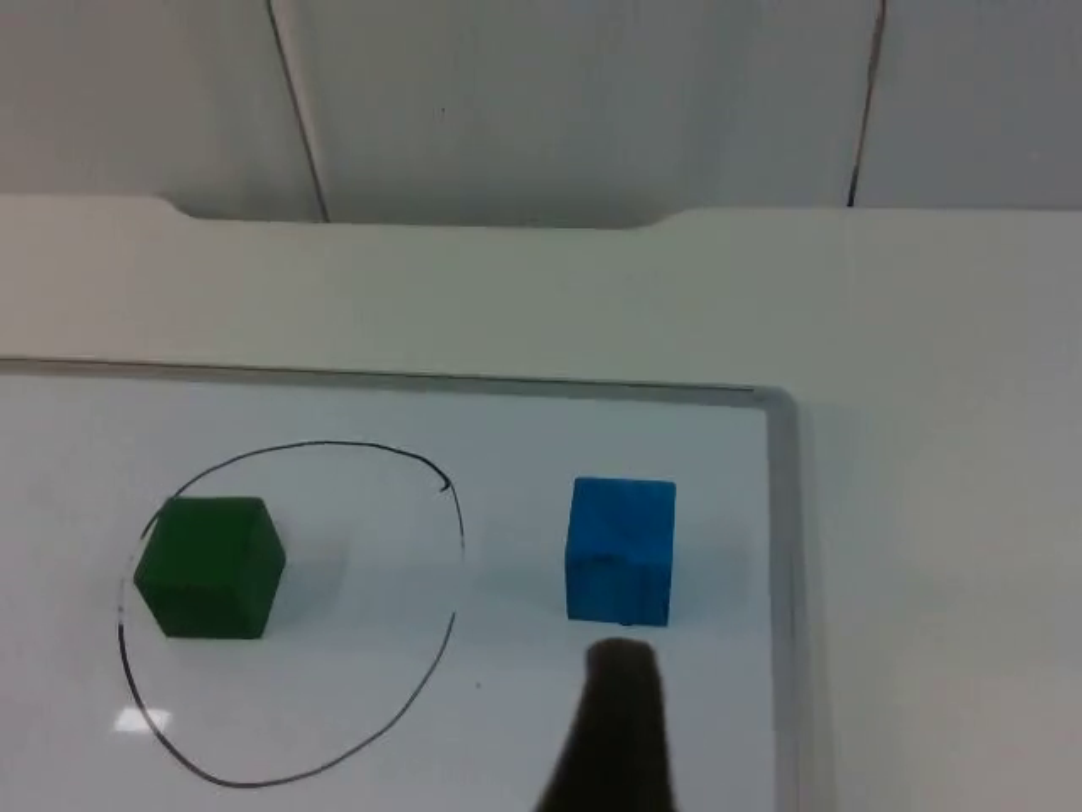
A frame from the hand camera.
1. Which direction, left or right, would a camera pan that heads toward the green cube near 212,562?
Left
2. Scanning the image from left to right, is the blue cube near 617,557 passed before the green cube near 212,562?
No
